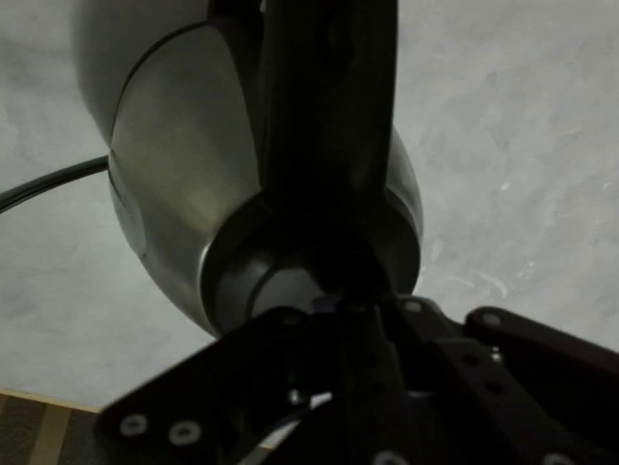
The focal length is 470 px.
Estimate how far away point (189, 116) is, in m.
0.19
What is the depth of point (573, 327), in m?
0.58
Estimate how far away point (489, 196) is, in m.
0.46
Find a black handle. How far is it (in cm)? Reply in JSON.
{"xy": [329, 37], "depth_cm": 13.6}
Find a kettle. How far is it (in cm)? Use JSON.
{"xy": [266, 196], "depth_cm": 15.6}
